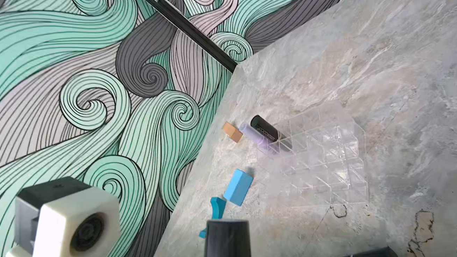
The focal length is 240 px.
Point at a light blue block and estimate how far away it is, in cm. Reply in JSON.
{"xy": [240, 183], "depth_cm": 42.2}
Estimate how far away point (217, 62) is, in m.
0.866
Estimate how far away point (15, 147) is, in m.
0.531
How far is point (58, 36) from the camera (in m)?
0.612
